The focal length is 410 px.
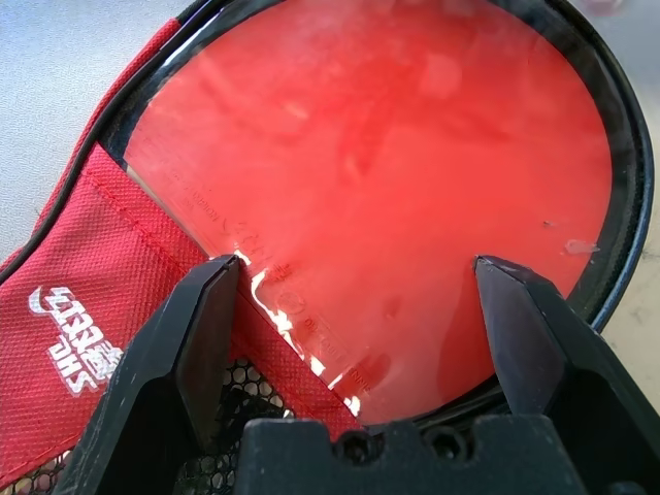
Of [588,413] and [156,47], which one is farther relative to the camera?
[156,47]

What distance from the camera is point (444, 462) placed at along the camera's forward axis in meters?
0.055

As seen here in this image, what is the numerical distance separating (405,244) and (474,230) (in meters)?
0.022

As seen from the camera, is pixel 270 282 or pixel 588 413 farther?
pixel 270 282

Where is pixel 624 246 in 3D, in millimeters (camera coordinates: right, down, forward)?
(90, 0, 120)

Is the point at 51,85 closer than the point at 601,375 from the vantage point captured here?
No

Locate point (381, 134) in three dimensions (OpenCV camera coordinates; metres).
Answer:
(0.019, -0.038, 0.137)

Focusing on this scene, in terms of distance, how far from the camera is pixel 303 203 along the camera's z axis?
0.129 metres

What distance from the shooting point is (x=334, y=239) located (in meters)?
0.125

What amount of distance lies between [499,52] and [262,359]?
13.4cm

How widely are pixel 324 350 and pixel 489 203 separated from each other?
6.9cm

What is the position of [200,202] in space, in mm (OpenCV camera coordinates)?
(-39, -14, 129)

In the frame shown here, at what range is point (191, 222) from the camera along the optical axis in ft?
0.415

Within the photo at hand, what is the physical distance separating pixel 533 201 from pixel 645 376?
0.058 metres

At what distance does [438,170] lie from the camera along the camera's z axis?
5.21 inches

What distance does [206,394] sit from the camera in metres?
0.087

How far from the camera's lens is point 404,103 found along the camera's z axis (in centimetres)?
14.0

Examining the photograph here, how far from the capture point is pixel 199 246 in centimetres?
12.4

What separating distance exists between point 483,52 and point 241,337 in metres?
0.129

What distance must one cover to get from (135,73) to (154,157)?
0.035 meters

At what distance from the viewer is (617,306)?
117 millimetres
